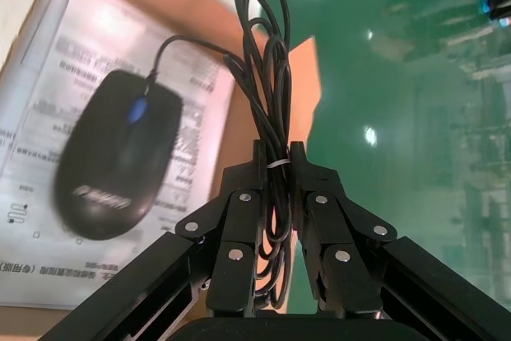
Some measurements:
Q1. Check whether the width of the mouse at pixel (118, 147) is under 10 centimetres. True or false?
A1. true

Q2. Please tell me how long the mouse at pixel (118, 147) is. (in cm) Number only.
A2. 11.5

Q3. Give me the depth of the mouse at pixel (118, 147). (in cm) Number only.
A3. 24.5

